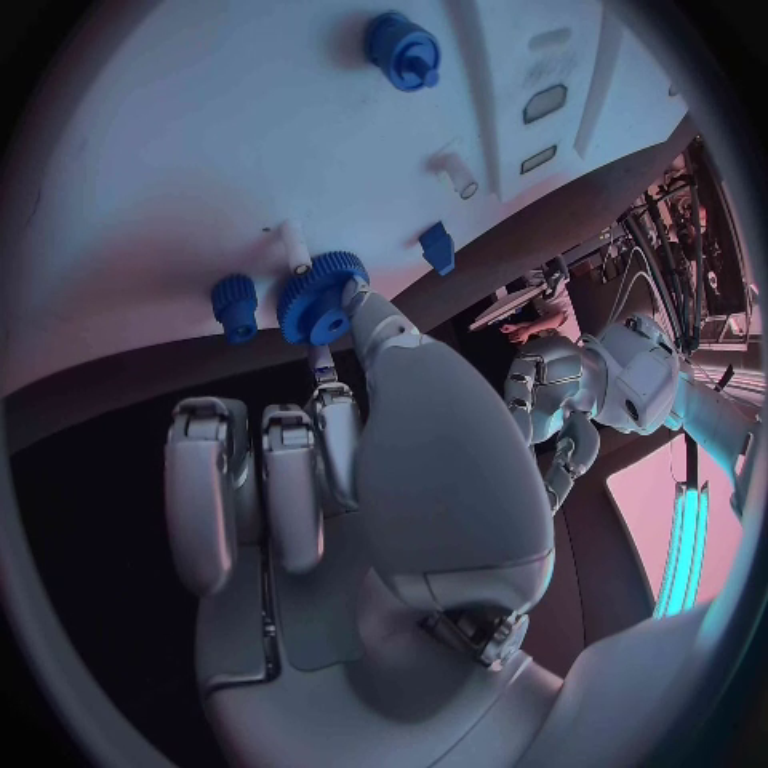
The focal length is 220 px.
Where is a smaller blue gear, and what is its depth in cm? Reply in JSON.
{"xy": [234, 303], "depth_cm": 8.0}
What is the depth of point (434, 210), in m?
0.106
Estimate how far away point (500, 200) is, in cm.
10.3
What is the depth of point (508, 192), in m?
0.095
